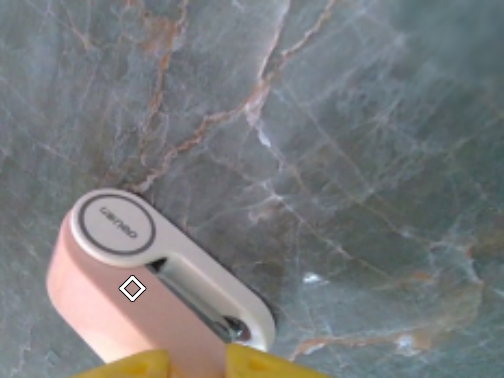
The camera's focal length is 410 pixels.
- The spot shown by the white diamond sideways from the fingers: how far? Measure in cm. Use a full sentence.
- The sideways correction needed to align the end effector with the spot shown by the white diamond is 1.6 cm left.
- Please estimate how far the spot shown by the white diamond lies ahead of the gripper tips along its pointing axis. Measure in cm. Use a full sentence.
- The axial distance from the jaws to the spot shown by the white diamond is 1.2 cm.
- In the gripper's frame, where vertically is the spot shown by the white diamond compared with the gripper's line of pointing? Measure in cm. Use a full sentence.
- The up/down offset of the spot shown by the white diamond from the tool axis, in the tool frame, is 1.2 cm up.
